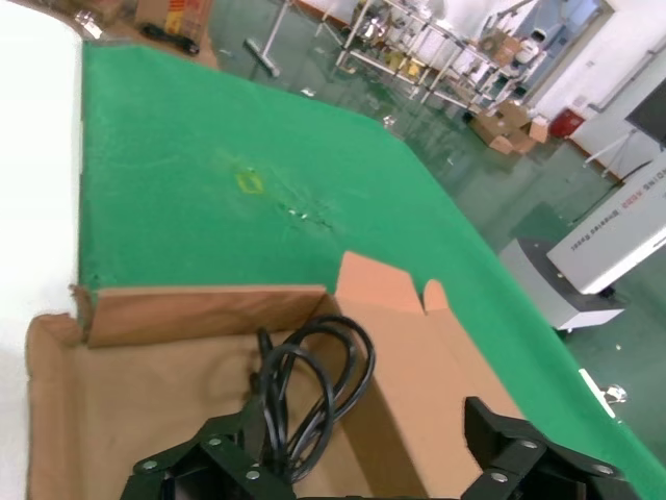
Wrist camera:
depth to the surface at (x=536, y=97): 231.4 in
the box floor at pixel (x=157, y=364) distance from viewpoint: 11.1 in
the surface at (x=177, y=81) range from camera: 22.9 in
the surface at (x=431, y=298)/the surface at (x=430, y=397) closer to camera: the surface at (x=430, y=397)
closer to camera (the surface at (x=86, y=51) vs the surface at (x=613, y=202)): the surface at (x=86, y=51)
